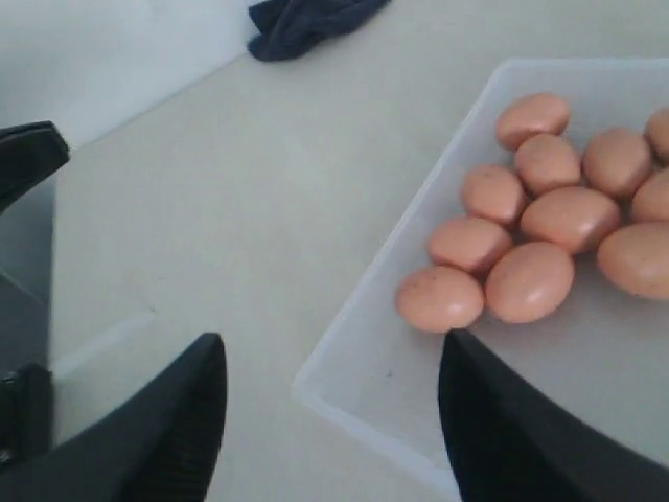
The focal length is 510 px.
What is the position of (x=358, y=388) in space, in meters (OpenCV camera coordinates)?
(0.017, 0.109, 0.355)

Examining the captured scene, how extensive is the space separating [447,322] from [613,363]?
9.8 cm

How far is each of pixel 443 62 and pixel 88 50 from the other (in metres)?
0.45

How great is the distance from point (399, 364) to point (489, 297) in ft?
0.26

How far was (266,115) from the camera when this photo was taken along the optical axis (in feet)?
2.10

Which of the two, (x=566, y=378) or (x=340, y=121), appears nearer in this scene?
(x=566, y=378)

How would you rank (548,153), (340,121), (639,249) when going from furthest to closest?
(340,121) > (548,153) > (639,249)

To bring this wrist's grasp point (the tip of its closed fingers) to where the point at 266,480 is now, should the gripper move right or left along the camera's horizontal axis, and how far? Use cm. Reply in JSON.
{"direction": "left", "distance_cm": 4.3}

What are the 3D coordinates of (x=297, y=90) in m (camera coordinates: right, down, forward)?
(-0.045, -0.176, 0.653)

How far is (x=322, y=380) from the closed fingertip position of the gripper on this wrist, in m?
0.26

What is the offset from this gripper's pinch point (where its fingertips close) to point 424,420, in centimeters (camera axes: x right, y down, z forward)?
(5.8, 8.8, 20.5)

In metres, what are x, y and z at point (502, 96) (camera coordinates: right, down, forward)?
(0.137, -0.108, 0.420)

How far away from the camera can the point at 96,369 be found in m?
0.45

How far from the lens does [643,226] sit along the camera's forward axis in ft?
1.01

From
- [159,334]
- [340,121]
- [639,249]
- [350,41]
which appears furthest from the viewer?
[350,41]

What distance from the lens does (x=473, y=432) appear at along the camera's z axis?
0.302ft

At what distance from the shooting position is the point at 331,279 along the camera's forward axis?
426 millimetres

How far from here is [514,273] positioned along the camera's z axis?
12.51 inches

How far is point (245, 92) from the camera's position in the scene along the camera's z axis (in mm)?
699

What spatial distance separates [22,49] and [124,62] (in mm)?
118

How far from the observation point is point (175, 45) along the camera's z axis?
714mm

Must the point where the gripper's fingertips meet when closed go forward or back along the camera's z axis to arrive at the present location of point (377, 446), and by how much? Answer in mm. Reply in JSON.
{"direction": "forward", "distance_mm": 205}

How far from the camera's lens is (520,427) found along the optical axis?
0.08m

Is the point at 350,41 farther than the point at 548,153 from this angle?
Yes

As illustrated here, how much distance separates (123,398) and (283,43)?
1.579ft

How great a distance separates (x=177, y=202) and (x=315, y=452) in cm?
34.2

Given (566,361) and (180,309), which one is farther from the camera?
(180,309)
